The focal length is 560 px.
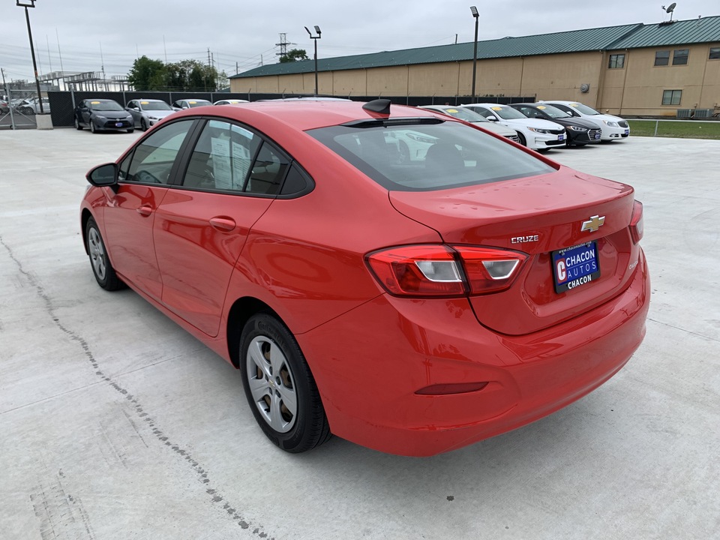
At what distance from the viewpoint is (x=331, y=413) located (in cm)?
227

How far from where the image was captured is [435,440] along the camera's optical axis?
2014mm

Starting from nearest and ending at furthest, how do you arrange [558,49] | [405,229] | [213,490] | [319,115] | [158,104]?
[405,229] → [213,490] → [319,115] → [158,104] → [558,49]

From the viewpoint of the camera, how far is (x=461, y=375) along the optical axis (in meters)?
1.94

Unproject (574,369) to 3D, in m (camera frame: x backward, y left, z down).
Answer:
(-2.19, -0.84, 0.39)

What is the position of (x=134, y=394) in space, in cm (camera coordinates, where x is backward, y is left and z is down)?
(-318, 129, 72)

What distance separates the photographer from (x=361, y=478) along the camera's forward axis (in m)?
2.50

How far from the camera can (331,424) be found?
2303mm

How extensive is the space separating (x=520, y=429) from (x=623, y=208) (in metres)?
1.22

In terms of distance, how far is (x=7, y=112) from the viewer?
91.2 feet

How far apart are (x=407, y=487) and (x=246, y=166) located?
5.64 ft

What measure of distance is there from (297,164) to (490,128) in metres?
14.1

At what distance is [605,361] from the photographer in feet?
7.69

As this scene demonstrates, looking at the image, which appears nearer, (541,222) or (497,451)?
(541,222)

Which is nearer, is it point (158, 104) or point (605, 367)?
point (605, 367)

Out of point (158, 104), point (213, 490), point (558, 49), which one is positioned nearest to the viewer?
point (213, 490)

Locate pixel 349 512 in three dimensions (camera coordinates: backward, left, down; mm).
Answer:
(-2293, 45, 1002)

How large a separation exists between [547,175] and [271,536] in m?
2.04

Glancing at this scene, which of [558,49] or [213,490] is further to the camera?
[558,49]

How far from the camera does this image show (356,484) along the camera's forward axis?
2.46 m

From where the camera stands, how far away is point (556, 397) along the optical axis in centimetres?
216

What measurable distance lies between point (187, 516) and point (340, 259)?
48.6 inches

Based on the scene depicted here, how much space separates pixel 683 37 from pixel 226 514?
53.0 m
